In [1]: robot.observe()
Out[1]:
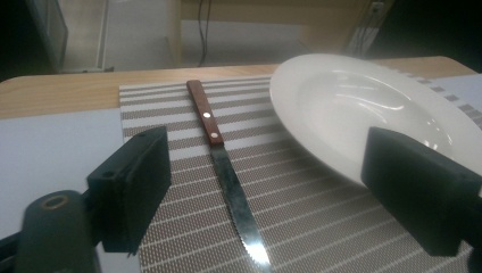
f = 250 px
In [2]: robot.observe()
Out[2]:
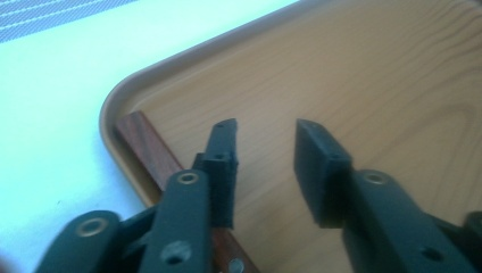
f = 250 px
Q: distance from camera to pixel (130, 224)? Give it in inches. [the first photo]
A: 2.6 inches.
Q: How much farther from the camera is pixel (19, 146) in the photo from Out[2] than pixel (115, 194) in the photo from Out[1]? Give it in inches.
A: 2.4 inches.
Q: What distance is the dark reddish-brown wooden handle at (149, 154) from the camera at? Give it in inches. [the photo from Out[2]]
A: 4.5 inches.
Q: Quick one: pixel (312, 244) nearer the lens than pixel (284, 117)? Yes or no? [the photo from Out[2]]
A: Yes.
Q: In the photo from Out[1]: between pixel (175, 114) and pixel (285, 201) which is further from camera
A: Pixel (175, 114).
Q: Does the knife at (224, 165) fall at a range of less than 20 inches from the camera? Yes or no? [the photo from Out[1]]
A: Yes.
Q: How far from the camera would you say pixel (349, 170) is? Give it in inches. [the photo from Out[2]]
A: 3.0 inches.
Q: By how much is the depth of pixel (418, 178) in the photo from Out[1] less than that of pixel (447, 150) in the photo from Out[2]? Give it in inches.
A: 3.5 inches.
